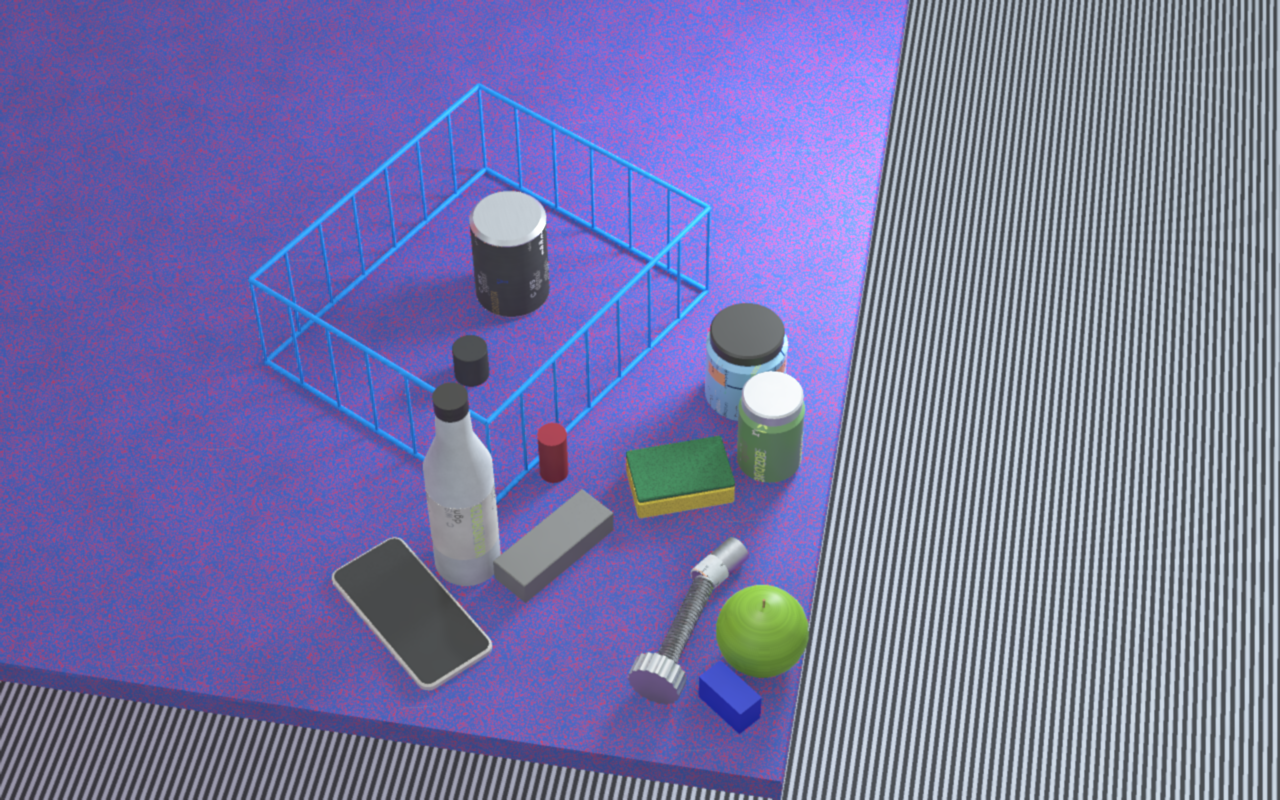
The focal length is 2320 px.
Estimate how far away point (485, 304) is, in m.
2.296
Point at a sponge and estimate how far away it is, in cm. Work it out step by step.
Position in the image: (680, 476)
Endpoints: (630, 485), (730, 468)
Apparent size = √((730 − 630)² + (485 − 468)²) = 101 px
Actual size ≈ 9.3 cm
Depth = focal length × actual size / apparent size = 2320 × 9.3 / 101 = 213.6 cm
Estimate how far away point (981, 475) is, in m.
3.136
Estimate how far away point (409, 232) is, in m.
2.369
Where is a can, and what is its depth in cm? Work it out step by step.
Position in the image: (510, 254)
Endpoints: (505, 191), (515, 316)
Apparent size = √((515 − 505)² + (316 − 191)²) = 125 px
Actual size ≈ 12.5 cm
Depth = focal length × actual size / apparent size = 2320 × 12.5 / 125 = 232.0 cm
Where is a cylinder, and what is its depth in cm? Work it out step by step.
Position in the image: (470, 360)
Endpoints: (468, 335), (473, 386)
Apparent size = √((473 − 468)² + (386 − 335)²) = 51 px
Actual size ≈ 4.9 cm
Depth = focal length × actual size / apparent size = 2320 × 4.9 / 51 = 222.9 cm
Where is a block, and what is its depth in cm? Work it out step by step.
Position in the image: (553, 545)
Endpoints: (505, 585), (602, 505)
Apparent size = √((602 − 505)² + (585 − 505)²) = 126 px
Actual size ≈ 11.8 cm
Depth = focal length × actual size / apparent size = 2320 × 11.8 / 126 = 217.3 cm
